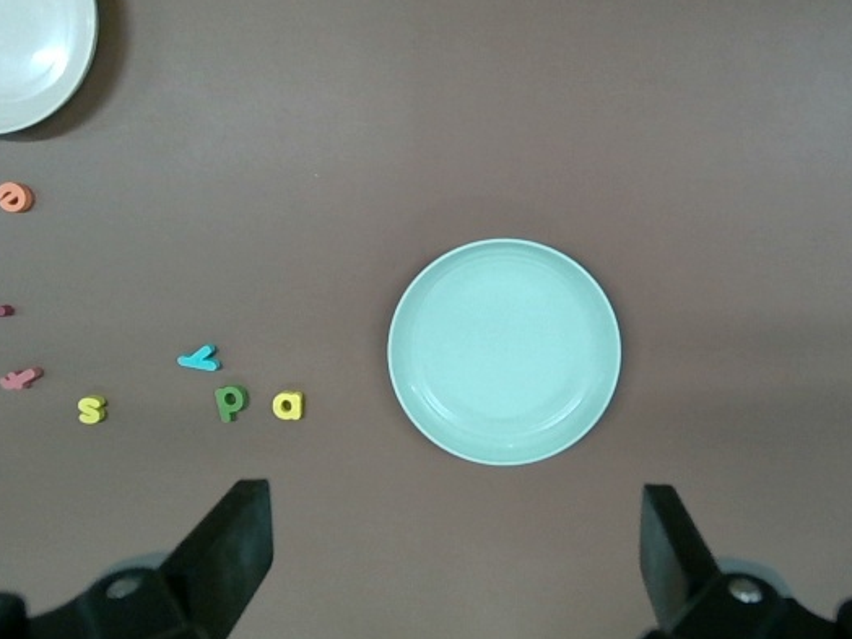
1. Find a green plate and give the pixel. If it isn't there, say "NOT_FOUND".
(506, 352)
